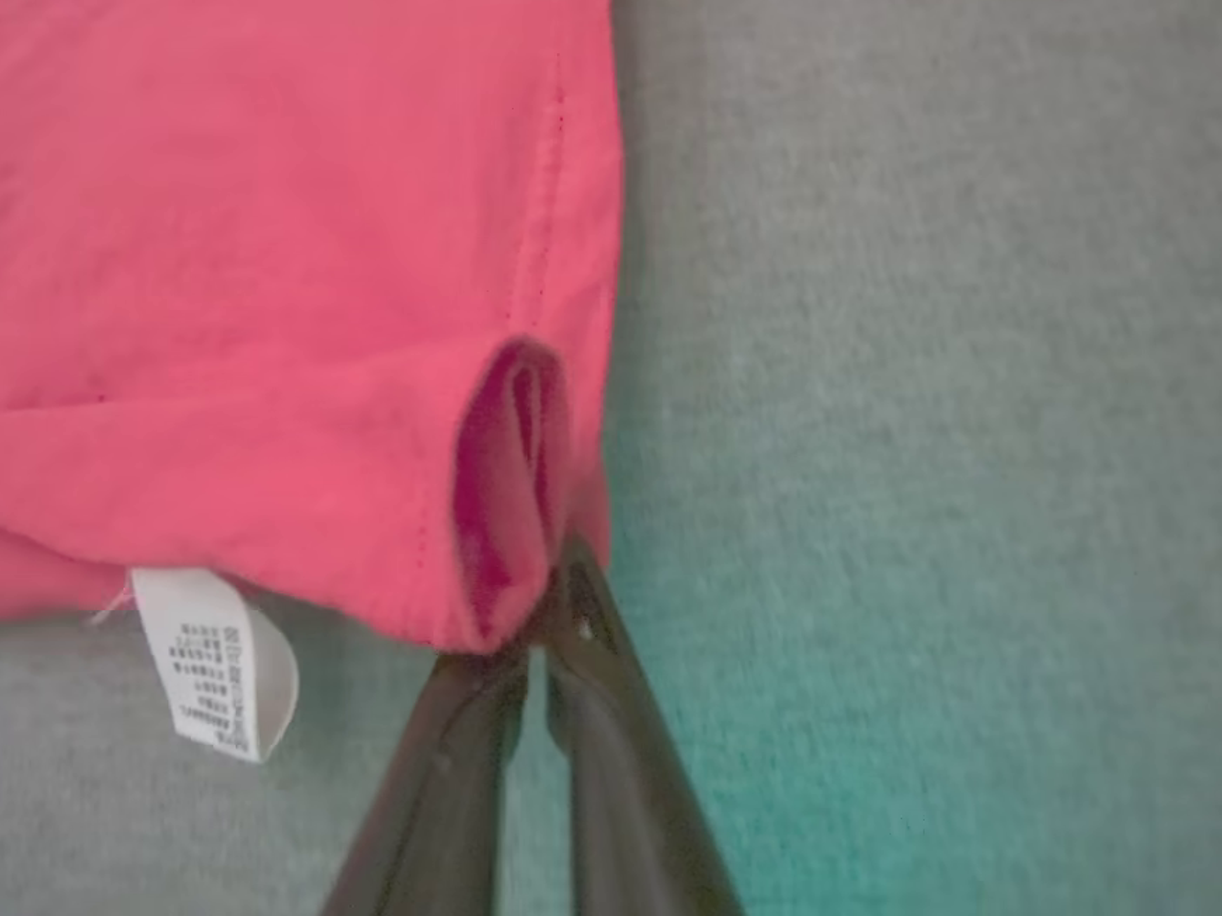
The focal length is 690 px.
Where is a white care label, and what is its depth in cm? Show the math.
Pixel: (225, 657)
Edge pixels: (196, 570), (256, 762)
Size in pixels = √((256 - 196)² + (762 - 570)²) = 201 px
Real size ≈ 3.6 cm
Depth = focal length · real size / size in pixels = 690 · 3.6 / 201 = 12.4 cm
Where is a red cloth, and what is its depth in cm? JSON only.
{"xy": [125, 268], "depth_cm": 16.8}
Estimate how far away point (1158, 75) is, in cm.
12.5
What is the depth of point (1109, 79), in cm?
12.7
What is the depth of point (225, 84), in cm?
18.1
